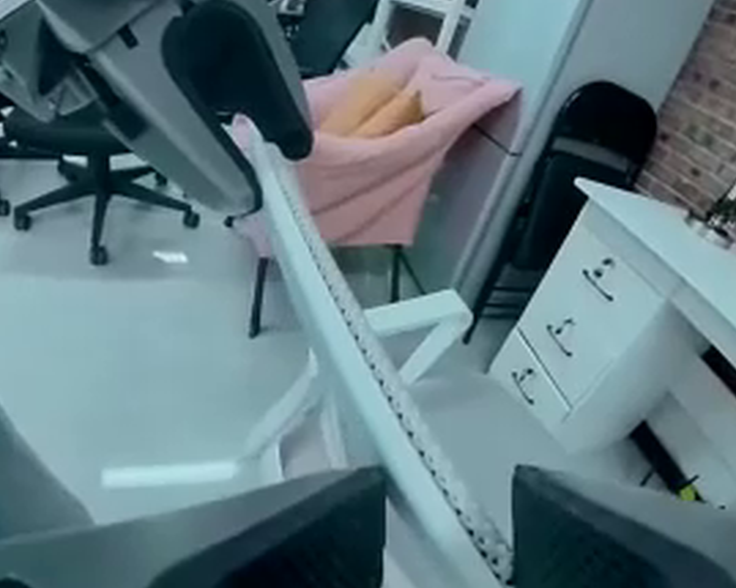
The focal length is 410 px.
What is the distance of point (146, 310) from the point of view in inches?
49.45

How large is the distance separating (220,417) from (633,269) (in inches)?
41.72

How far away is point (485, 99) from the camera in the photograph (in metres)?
1.05

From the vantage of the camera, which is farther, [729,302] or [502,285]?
[502,285]

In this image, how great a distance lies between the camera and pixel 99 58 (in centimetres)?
13.4

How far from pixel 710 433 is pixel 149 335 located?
5.443 ft

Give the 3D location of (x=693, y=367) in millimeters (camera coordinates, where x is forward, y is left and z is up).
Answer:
(972, -940, -234)

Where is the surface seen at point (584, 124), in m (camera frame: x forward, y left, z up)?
(1.045, -0.623, 0.504)

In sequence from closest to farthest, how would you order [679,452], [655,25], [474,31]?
[655,25]
[679,452]
[474,31]

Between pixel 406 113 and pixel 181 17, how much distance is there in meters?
1.13

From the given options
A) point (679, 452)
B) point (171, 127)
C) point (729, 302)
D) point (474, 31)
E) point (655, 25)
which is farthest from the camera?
point (474, 31)

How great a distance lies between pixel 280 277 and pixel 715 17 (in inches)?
71.44

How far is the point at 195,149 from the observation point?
161 mm

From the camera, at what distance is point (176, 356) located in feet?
3.80

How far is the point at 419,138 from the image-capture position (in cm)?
106.7

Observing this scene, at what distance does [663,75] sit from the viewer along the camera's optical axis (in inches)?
40.28

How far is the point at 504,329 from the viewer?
1.58 metres

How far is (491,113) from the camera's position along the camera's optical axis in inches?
46.26

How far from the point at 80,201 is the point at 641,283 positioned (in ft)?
6.53

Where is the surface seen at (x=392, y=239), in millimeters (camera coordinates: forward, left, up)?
(1302, -75, 173)

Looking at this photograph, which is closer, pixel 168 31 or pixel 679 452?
pixel 168 31

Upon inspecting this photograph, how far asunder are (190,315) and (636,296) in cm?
124.0

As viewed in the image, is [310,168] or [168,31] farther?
[310,168]
